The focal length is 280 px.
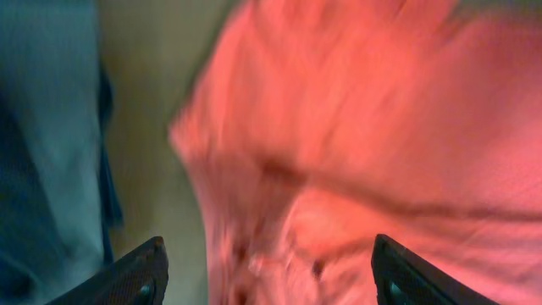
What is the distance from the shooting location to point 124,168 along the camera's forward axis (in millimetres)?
259

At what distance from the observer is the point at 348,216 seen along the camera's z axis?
0.889ft

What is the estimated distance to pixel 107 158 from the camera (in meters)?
0.255

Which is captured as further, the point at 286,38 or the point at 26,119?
the point at 286,38

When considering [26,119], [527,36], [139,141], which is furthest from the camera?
[527,36]

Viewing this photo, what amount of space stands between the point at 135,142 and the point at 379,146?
0.238 meters

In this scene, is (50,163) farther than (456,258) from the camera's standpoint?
No

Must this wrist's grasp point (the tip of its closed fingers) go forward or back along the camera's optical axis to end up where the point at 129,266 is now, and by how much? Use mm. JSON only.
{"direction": "back", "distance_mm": 23}

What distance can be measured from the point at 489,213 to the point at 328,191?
17.0 cm

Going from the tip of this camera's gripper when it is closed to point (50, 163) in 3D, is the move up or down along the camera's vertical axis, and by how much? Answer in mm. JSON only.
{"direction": "up", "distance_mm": 26}

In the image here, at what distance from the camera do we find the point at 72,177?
0.627ft

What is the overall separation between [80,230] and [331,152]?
0.217 metres

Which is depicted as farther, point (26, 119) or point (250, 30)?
point (250, 30)

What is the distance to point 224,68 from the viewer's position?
0.876 feet

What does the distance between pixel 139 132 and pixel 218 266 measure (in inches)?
5.84

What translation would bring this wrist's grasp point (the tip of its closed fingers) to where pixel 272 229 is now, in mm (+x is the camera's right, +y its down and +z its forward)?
(1, 40, 171)

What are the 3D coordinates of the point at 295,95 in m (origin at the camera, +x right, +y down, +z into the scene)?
(0.023, -0.057, 0.270)

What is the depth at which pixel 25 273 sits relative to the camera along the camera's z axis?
0.560 feet

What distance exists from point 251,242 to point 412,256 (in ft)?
0.677

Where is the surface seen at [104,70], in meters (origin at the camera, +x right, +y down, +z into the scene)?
(-0.159, -0.078, 0.260)

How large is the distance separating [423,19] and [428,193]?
179 mm

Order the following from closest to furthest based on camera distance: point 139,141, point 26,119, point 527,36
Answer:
point 26,119, point 139,141, point 527,36

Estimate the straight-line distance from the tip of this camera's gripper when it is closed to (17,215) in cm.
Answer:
16.9

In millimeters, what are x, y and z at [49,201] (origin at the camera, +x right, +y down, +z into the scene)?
(-149, 32, 182)

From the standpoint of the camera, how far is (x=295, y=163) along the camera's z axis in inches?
10.59

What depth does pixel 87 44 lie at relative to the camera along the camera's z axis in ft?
0.661

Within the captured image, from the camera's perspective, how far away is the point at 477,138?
0.922 feet
